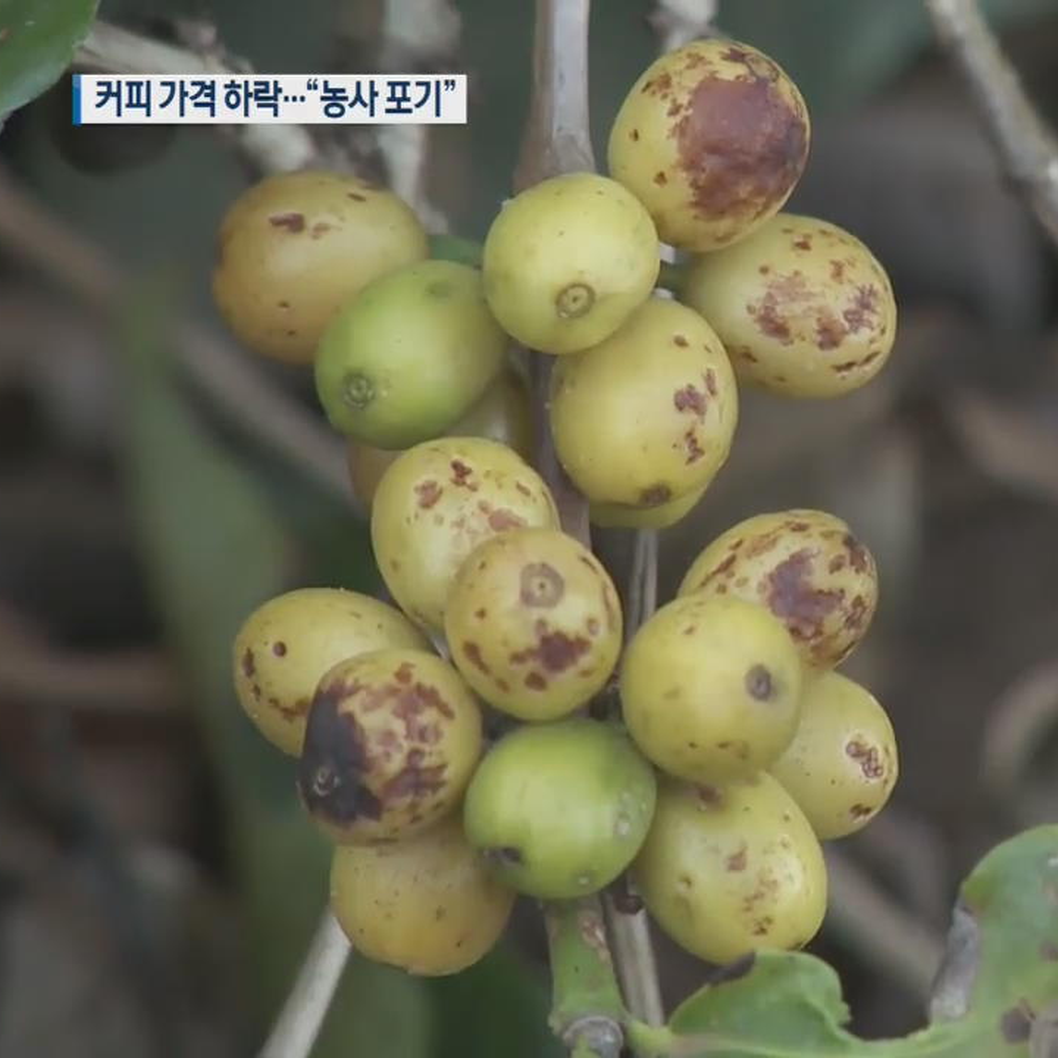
If I'm looking through this camera, how far away is the surface at (660, 325)? (in inches) Round it. -> ~10 inches
Along the viewing direction, how far away is the brown-spotted coffee cherry at (710, 141)? (in inches) Round it. -> ~10 inches
What's the camera depth reading for the cluster of coffee berries at (515, 600)? (in inches) Round it. -> ~9 inches
If I'm looking through this camera, how far away is the coffee cherry at (306, 256)? (in inches) Round it. -> ~10 inches
Roughly how far is the surface at (400, 855) from the cluster of coffee berries at (515, 600) in the actual scene? (in inches) Round it. -> ~1 inch
Tell me the distance from the camera to the surface at (576, 634). (in inches) Round it. -> ~9 inches
